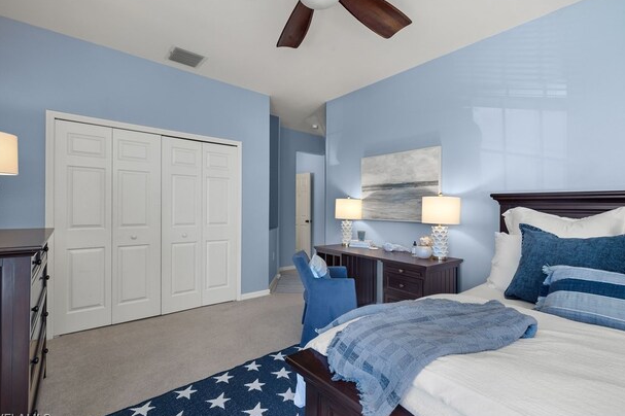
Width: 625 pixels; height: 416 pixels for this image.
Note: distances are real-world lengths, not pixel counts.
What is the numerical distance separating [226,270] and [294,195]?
2.34 metres

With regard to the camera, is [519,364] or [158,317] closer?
[519,364]

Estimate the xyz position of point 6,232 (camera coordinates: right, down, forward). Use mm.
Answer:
(-1941, 155, 1839)

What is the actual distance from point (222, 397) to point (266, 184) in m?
2.78

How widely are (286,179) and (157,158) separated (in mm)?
2547

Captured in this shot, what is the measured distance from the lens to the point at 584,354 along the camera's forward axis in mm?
956

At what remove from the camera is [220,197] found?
12.2 ft

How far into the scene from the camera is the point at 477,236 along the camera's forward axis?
2759mm

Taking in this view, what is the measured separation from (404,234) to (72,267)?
11.2ft

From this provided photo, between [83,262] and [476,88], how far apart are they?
410cm

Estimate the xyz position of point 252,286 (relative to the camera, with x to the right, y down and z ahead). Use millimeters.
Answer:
(-819, 1081, 3989)

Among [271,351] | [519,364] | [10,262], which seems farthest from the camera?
[271,351]

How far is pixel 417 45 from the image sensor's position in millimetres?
2825

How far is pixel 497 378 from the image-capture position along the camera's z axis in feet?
2.63

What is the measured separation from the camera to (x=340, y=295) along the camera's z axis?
238 cm

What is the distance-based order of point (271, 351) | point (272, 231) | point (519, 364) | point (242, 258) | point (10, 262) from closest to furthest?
point (519, 364)
point (10, 262)
point (271, 351)
point (242, 258)
point (272, 231)

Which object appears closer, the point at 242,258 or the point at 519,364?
the point at 519,364

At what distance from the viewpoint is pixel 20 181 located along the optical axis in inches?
99.2

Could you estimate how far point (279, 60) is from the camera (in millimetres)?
3151

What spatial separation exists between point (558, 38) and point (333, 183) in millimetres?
2733

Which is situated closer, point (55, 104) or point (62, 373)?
point (62, 373)

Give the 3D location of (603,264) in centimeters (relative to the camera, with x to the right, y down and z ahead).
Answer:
(150, 29, 152)

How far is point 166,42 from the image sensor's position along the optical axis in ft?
9.36
